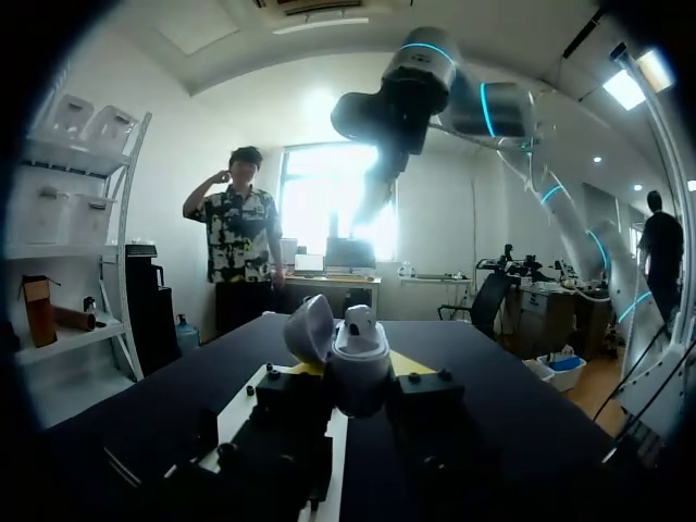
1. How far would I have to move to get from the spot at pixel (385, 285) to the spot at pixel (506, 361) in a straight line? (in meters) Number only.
2.28
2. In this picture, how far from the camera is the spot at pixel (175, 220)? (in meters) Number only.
1.49
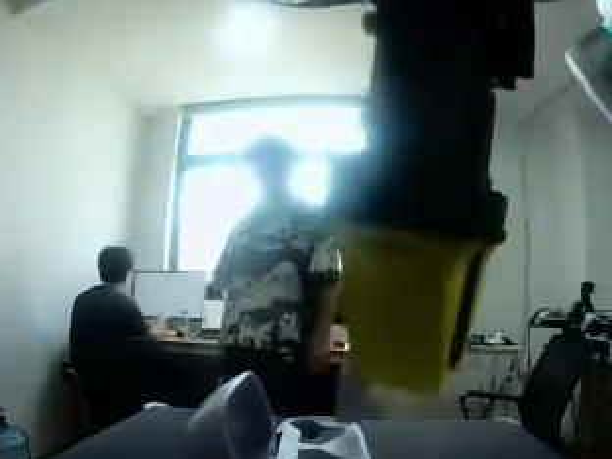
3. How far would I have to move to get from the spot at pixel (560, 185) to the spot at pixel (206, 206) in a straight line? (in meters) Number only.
2.56
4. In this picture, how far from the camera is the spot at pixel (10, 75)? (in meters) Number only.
1.67
